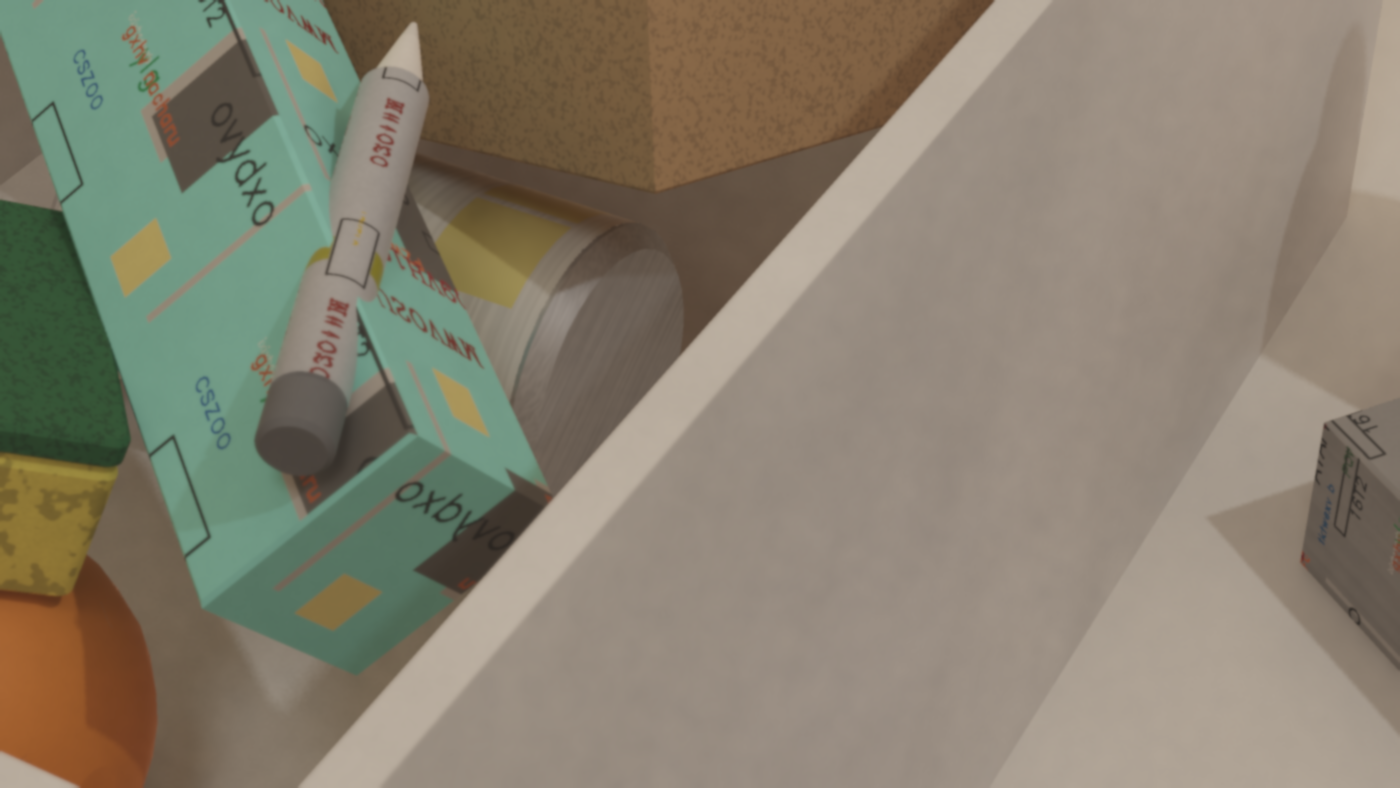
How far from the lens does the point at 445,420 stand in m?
0.41

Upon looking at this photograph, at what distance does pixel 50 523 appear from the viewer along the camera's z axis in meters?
0.43

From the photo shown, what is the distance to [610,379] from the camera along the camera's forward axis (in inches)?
21.02

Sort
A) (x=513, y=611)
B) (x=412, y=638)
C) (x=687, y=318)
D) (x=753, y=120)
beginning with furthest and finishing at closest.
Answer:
(x=687, y=318) > (x=412, y=638) > (x=753, y=120) > (x=513, y=611)

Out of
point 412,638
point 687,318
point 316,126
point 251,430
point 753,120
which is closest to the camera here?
point 251,430

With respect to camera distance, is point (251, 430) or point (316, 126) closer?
point (251, 430)

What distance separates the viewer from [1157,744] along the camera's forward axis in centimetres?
50.7

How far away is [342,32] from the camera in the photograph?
0.53m

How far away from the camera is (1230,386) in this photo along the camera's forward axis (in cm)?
57.9

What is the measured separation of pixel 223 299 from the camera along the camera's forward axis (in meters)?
0.43

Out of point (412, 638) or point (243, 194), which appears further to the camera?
point (412, 638)

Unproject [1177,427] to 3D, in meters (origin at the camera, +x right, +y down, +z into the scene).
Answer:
(0.098, 0.007, 0.547)

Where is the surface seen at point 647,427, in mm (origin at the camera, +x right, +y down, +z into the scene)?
(-6, 4, 320)

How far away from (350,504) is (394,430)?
1.4 centimetres

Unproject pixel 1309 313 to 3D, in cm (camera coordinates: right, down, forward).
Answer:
(13.9, -1.8, 60.8)

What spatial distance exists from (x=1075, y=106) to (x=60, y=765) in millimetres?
196

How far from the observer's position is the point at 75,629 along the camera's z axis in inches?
17.43

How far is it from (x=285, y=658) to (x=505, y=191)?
0.337ft

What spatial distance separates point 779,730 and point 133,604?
0.20 m

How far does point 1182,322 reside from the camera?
1.717 feet

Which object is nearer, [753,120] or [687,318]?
[753,120]

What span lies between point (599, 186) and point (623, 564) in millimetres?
340

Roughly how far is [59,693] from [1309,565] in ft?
0.82
